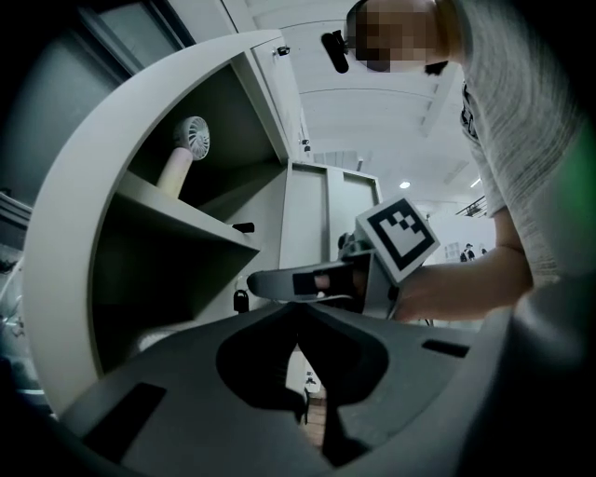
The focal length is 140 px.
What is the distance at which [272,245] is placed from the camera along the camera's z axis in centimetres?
29.8

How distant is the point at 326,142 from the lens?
1737 millimetres

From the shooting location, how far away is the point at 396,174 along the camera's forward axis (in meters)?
2.26

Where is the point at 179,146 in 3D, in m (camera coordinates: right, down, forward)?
(-0.150, -0.114, 0.127)

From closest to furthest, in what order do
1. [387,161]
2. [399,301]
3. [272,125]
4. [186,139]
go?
[399,301] < [186,139] < [272,125] < [387,161]

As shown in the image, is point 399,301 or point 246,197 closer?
point 399,301

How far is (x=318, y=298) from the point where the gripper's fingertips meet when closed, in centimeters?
1.1

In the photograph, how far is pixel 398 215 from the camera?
10.9cm

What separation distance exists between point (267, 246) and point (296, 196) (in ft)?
0.45

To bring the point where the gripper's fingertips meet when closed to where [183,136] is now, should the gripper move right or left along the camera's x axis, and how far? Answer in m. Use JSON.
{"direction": "left", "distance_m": 0.150}

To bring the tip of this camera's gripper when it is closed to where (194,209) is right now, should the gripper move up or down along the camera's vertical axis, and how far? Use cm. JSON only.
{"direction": "up", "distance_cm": 8.5}

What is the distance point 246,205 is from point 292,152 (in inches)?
7.50

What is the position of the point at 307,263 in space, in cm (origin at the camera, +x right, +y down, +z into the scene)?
(2.0, 5.4, 28.7)

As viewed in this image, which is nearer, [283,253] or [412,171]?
[283,253]

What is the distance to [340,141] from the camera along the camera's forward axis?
5.617 ft

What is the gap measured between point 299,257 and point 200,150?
256mm

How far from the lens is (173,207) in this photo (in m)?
0.11

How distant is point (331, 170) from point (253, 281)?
32.6cm

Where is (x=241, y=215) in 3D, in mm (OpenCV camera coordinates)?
(-142, -54, 338)

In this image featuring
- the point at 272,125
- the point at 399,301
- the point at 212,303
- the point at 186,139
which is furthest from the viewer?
the point at 212,303

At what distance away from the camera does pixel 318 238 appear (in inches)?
11.92

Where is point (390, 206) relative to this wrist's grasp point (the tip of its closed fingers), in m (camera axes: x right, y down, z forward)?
(0.076, -0.081, 0.003)

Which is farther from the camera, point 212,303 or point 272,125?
point 212,303

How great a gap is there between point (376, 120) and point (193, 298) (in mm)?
2330

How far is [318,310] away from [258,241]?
0.767 feet

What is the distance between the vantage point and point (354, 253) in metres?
0.11

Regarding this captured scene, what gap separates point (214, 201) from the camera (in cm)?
37.6
